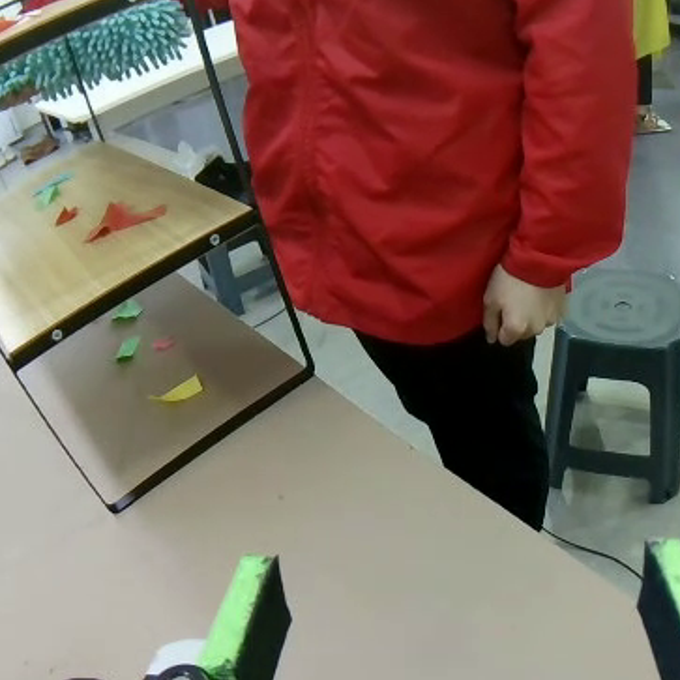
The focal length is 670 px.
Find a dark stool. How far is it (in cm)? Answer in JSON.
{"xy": [622, 373], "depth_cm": 128.6}
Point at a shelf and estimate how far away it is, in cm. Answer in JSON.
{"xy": [79, 242], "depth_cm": 48.8}
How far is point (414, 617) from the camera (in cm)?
38.8
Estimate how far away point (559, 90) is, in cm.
50.2
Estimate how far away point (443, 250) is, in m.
0.64
